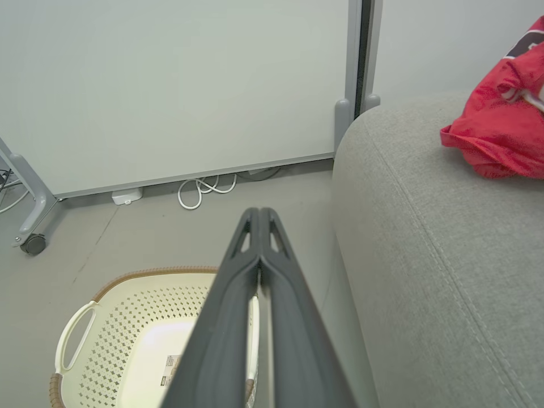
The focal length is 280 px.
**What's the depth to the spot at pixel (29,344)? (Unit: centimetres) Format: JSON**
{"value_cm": 57.4}

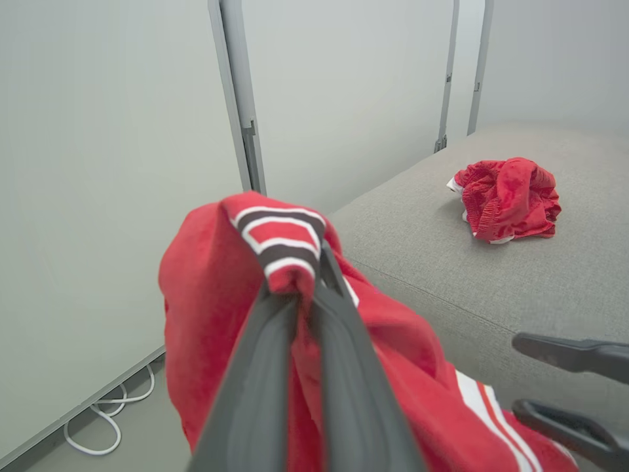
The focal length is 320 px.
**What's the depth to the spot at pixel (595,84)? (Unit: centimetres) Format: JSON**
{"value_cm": 103.3}

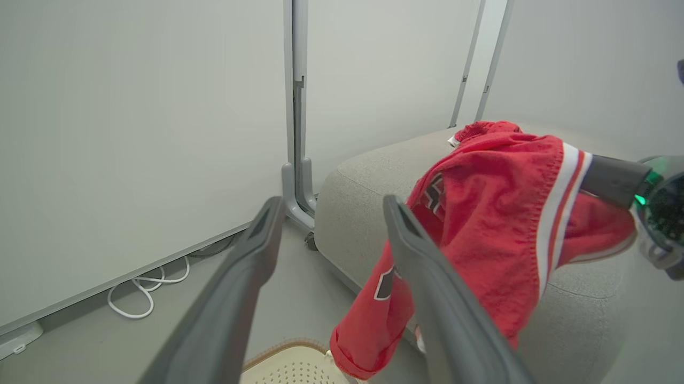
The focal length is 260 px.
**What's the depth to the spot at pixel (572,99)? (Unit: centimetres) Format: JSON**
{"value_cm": 108.4}

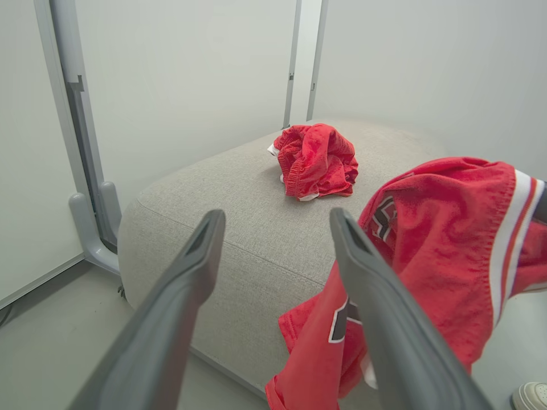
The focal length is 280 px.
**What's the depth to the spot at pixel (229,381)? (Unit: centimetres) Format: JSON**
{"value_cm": 55.8}

